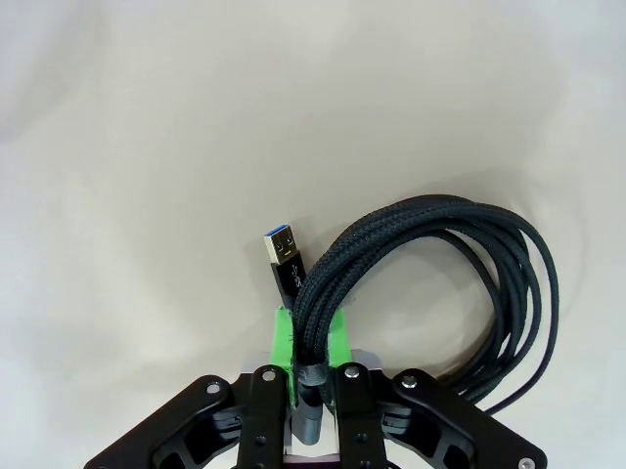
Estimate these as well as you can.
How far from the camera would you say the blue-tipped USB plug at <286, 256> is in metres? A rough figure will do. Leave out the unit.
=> 0.14
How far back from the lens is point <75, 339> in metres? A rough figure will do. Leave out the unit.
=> 0.16
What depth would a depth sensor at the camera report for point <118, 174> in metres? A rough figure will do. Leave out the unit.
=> 0.14
